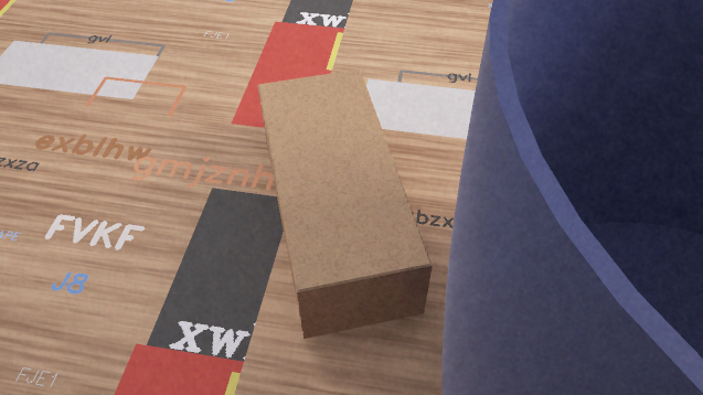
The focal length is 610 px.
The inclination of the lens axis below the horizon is 51°.
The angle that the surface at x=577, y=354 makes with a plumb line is 0°.
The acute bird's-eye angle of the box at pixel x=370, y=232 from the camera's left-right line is 77°.
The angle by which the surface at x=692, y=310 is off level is 0°.
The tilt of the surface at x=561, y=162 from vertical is 4°.
